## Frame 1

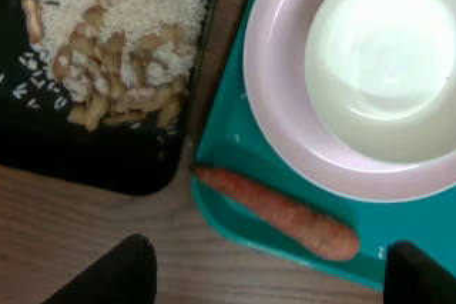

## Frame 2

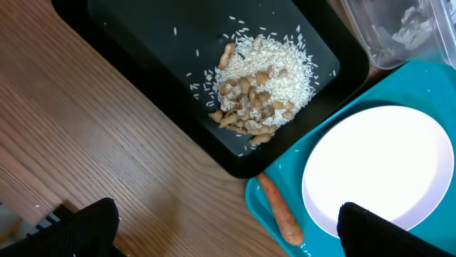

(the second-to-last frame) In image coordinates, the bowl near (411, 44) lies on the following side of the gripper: right.
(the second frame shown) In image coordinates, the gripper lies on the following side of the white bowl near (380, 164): left.
